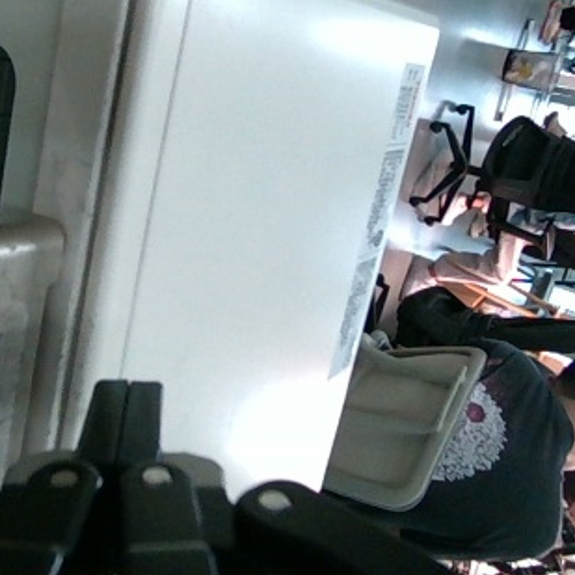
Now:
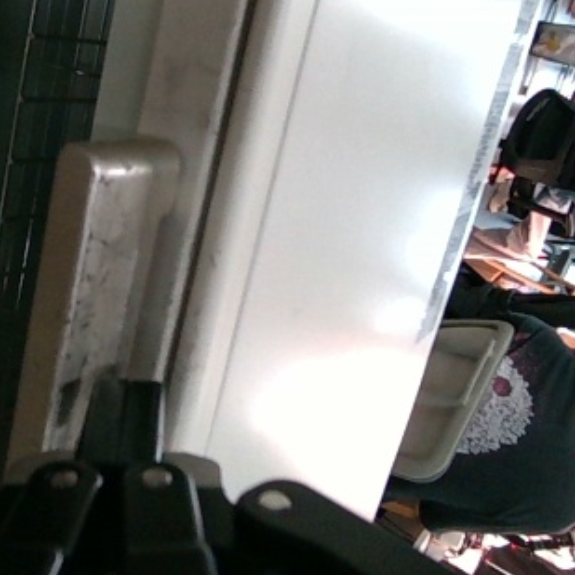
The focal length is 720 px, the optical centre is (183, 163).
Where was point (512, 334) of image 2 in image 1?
[484, 360]
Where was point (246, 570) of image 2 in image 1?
on the gripper
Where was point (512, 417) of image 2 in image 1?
[486, 443]
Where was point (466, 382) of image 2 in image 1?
[439, 409]
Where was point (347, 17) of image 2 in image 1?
[205, 113]
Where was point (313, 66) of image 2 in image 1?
[174, 156]
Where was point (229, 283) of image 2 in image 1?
[109, 340]
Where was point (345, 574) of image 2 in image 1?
on the gripper
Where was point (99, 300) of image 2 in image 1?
out of view
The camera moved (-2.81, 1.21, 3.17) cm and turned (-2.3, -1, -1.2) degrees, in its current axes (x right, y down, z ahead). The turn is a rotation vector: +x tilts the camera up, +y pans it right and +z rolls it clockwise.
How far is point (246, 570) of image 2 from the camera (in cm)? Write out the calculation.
In image 1: it moves with the camera, so can't triangulate
Depth by eye ≈ 9.9 cm
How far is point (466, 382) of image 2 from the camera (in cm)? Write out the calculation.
In image 1: (439, 409)
Lens distortion: small
Without the rotation = (439, 409) rotated by (2.3, 1, 1.2) degrees = (445, 384)
Parallax in x = 445 - 466 = -21 px
Pixels from centre = 445 - 183 = 262 px
Depth = (focal length · move right - pixels from centre · move ahead) / parallax = (720 · (-2.81) - 262 · 3.17) / (-21) = (-2023.2 - 830.54) / (-21) = -2853.74 / (-21) = 135.9 cm
